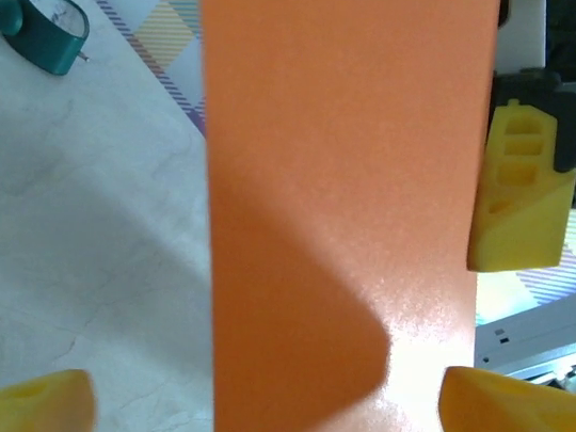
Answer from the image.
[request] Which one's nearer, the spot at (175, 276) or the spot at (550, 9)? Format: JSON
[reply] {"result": "spot at (550, 9)"}
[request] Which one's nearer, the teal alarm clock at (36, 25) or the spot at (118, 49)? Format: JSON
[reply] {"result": "teal alarm clock at (36, 25)"}
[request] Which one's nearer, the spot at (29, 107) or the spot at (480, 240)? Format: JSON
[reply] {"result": "spot at (480, 240)"}
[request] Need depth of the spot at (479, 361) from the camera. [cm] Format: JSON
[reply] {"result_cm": 42.1}
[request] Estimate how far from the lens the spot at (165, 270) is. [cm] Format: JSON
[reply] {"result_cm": 42.7}
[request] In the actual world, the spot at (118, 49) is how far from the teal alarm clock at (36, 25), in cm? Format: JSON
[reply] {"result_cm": 22.7}
